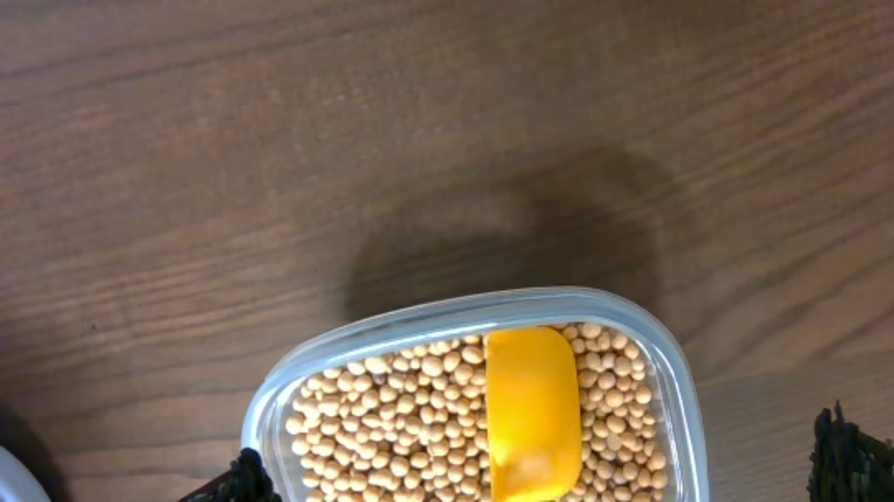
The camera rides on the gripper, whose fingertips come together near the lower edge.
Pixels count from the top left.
In the approach direction, what's the distance between the fingertips and the yellow plastic scoop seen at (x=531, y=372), in inches? Roughly 3.4 inches.
